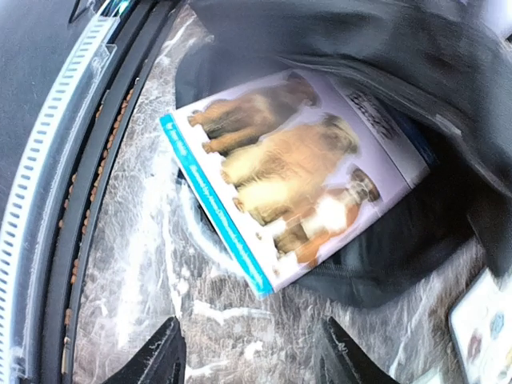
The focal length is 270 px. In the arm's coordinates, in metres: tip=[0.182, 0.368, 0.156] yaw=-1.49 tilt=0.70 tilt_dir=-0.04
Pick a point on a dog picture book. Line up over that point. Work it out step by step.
Dog picture book: at (292, 158)
Where the gripper would land: (234, 290)
Error right in the picture ≈ 0.041 m
Error up in the picture ≈ 0.103 m
Picture right, in the arm's axes = (cos(yaw), sin(yaw)) = (cos(-1.49), sin(-1.49)) = (0.081, -0.997)
Picture up, in the arm's axes = (-sin(yaw), cos(yaw)) = (0.997, 0.081)
Move = error right × picture right + error up × picture up = 0.041 × (0.081, -0.997) + 0.103 × (0.997, 0.081) = (0.106, -0.033) m
Target = tip + move = (0.182, 0.368) + (0.106, -0.033) = (0.288, 0.335) m
Length of the move = √(0.106² + (-0.033)²) = 0.111 m
Lined up before moving (within 0.02 m)? 0.111 ≥ 0.02, so no
